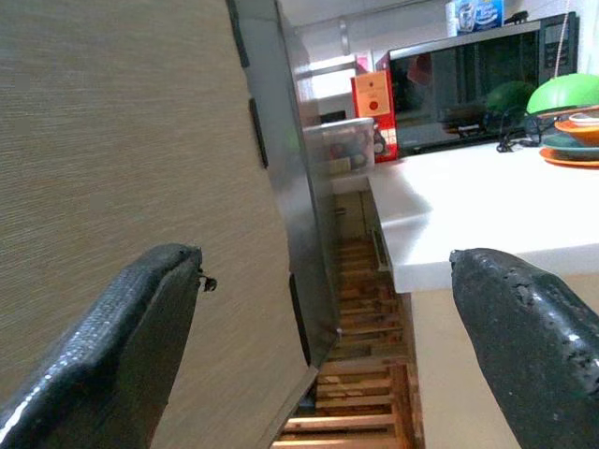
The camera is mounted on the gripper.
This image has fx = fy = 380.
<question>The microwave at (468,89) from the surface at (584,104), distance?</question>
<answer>26 cm</answer>
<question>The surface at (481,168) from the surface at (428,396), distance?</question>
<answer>48 cm</answer>
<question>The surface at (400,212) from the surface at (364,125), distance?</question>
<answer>38 cm</answer>
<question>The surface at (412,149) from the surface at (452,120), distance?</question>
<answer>13 cm</answer>
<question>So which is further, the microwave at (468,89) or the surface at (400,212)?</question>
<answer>the microwave at (468,89)</answer>
